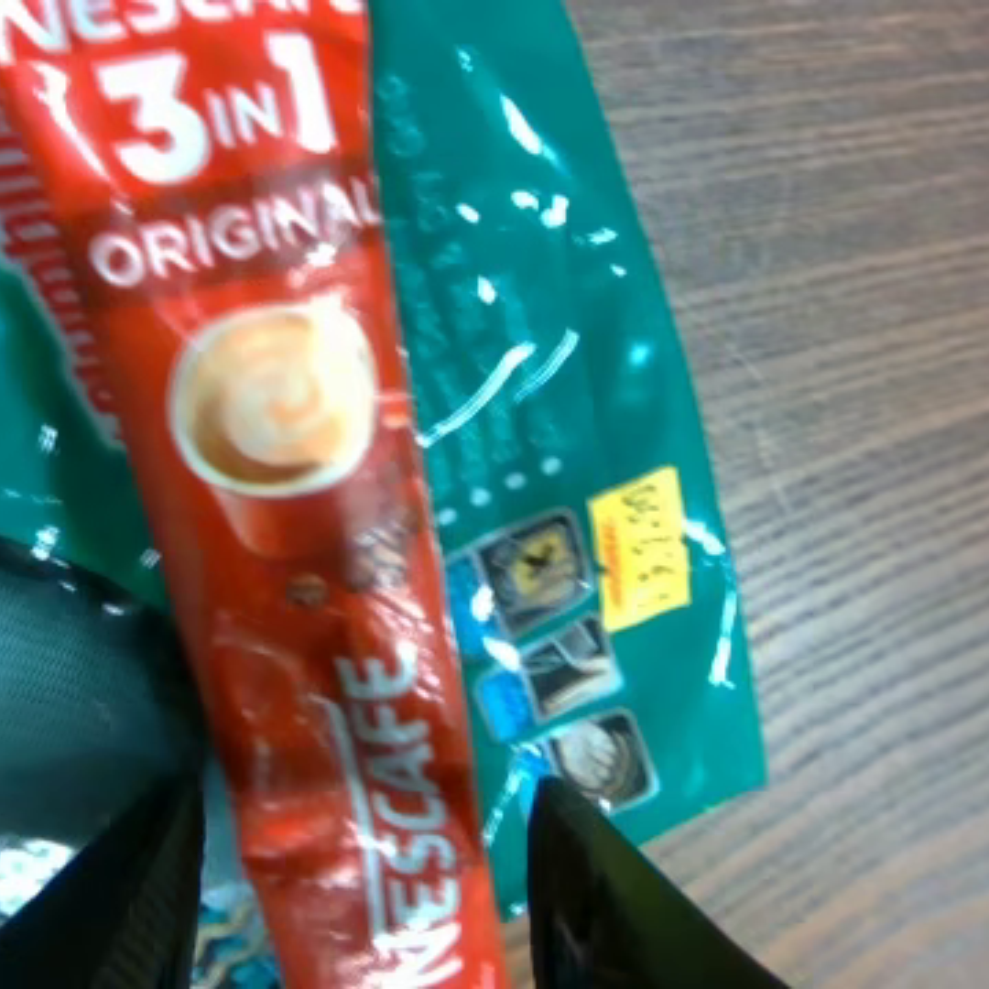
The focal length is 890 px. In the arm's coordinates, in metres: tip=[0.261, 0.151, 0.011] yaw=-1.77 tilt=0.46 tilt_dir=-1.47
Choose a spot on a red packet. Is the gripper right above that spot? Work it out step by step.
Red packet: at (188, 100)
Spot straight below the gripper: (354, 807)
Error right in the image ≈ -0.012 m
Error up in the image ≈ 0.071 m
Image right, in the arm's axes = (cos(yaw), sin(yaw)) = (cos(-1.77), sin(-1.77)) = (-0.198, -0.980)
Image up, in the arm's axes = (-sin(yaw), cos(yaw)) = (0.980, -0.198)
Move = error right · image right + error up · image up = -0.012 · (-0.198, -0.980) + 0.071 · (0.980, -0.198) = (0.072, -0.002) m
Goal = tip + move = (0.261, 0.151) + (0.072, -0.002) = (0.333, 0.149) m
Length of the move = √(0.072² + (-0.002)²) = 0.072 m
Lined up (within 0.02 m)? 0.072 ≥ 0.02, so no
